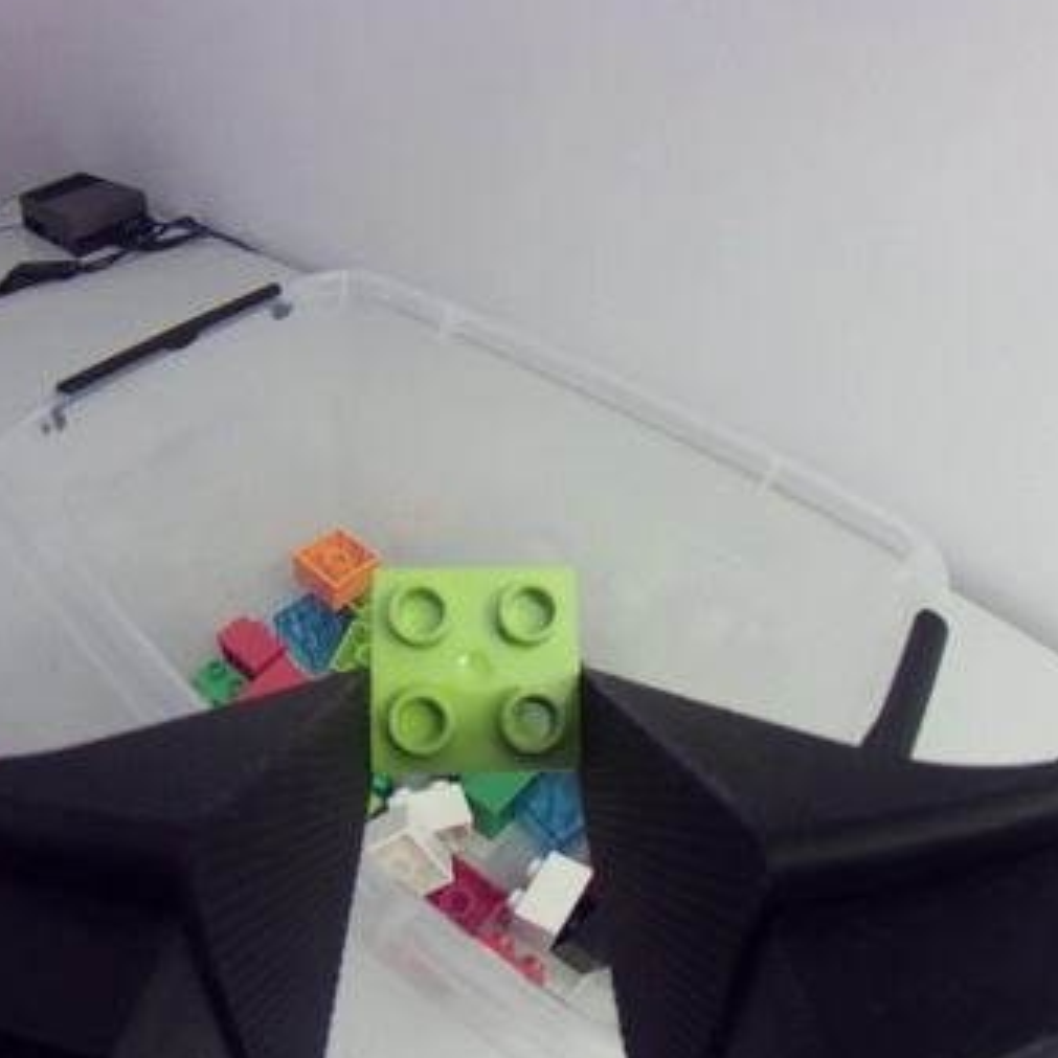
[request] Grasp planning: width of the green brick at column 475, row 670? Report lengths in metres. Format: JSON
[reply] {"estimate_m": 0.03}
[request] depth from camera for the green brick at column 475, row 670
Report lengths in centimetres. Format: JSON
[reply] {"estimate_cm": 10}
